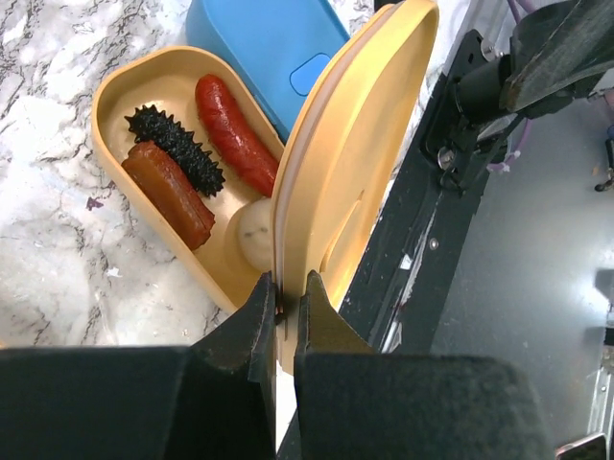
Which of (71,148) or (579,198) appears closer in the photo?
(71,148)

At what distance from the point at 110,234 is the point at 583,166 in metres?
0.703

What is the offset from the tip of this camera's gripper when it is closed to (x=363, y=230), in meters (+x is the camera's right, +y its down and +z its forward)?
(0.036, -0.021, 0.058)

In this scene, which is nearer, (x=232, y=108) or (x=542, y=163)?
(x=232, y=108)

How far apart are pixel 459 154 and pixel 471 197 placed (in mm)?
55

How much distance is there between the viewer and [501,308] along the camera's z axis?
1.530 ft

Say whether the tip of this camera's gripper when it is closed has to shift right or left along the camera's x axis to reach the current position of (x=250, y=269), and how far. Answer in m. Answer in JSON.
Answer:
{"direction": "left", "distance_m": 0.037}

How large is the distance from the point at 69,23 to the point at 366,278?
0.980 feet

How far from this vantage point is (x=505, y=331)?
1.537 feet

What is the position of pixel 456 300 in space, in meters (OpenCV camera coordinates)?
(0.164, 0.074, 0.421)

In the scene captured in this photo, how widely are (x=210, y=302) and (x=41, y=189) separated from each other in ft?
0.422

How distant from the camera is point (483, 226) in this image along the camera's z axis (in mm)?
457

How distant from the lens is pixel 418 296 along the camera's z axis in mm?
390

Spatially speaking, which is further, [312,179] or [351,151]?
[351,151]

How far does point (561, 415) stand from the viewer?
529 millimetres

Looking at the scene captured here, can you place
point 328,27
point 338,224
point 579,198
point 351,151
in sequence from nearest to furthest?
point 351,151 < point 338,224 < point 328,27 < point 579,198

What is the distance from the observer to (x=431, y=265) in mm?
403

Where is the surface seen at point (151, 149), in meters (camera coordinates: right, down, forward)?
(-0.097, -0.052, 0.228)

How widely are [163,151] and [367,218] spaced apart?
0.445ft

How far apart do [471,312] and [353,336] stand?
39.8cm

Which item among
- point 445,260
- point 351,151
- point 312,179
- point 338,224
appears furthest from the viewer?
point 445,260

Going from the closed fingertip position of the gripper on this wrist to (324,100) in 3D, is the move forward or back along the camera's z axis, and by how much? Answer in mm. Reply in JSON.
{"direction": "back", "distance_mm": 63}

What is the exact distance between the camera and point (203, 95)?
253mm

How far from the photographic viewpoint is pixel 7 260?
0.704ft

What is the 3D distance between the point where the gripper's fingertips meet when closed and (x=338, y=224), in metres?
0.030

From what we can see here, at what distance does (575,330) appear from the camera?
22.27 inches

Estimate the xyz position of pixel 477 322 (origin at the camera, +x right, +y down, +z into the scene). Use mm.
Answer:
(196, 103, 440)
